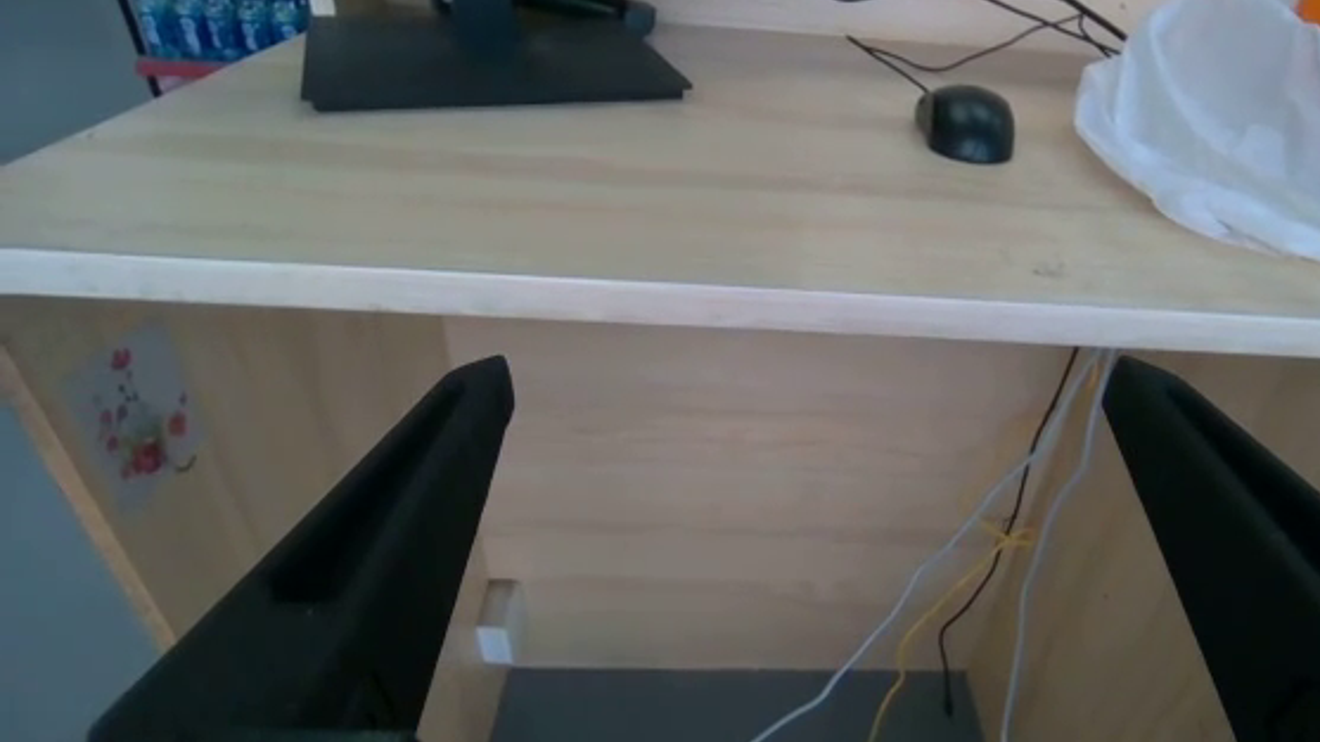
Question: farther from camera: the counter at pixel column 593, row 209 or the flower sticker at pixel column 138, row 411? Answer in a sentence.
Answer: That would be the flower sticker.

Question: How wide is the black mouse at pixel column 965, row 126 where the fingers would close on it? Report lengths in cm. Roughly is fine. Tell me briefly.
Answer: Looks like 6 cm.

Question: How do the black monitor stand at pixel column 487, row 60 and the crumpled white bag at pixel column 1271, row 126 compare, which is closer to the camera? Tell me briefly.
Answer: The crumpled white bag, I think.

